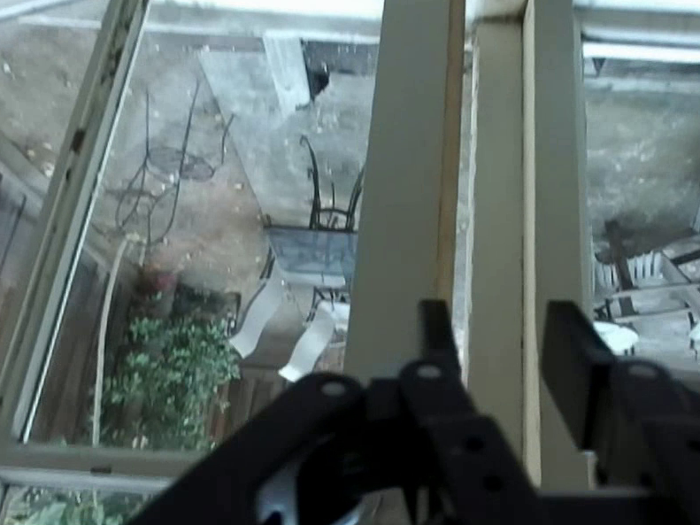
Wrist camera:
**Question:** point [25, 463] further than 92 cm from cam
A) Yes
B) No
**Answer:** B)

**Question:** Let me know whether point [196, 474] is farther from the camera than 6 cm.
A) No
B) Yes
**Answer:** B)

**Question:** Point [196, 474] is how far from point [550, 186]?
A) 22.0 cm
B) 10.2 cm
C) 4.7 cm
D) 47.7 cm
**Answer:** D)

